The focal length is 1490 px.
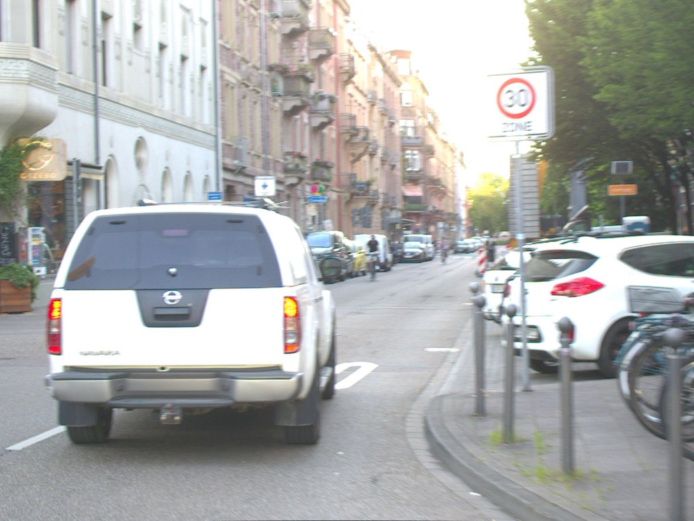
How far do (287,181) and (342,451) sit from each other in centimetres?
4910

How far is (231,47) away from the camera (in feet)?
173

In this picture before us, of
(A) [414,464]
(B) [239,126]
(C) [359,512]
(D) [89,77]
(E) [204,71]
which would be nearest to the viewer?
(C) [359,512]

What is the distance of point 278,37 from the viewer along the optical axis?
62.7 metres

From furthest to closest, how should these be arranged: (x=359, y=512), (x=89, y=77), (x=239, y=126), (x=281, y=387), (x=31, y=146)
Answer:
1. (x=239, y=126)
2. (x=89, y=77)
3. (x=31, y=146)
4. (x=281, y=387)
5. (x=359, y=512)

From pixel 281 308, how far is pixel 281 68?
54.2m

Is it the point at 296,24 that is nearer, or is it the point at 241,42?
the point at 241,42

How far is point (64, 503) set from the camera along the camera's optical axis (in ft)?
28.7

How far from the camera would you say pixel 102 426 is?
10.7 m

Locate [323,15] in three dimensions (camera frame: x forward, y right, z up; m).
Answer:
(78.02, -1.24, 12.78)

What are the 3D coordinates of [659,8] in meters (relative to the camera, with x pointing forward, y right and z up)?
(29.61, 6.22, 4.97)

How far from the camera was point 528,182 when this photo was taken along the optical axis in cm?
7186

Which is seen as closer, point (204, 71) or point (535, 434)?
point (535, 434)

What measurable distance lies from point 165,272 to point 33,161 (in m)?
21.5

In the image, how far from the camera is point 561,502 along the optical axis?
26.6 ft

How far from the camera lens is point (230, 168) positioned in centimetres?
5250

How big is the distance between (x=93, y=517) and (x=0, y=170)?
74.2 ft

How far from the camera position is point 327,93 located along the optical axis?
252 ft

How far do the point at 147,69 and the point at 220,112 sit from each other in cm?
1005

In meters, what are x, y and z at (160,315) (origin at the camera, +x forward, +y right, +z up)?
(9.74, -1.22, -0.36)

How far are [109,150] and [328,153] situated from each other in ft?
138

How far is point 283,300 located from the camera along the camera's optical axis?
972cm

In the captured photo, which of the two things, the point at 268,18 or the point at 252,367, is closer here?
the point at 252,367
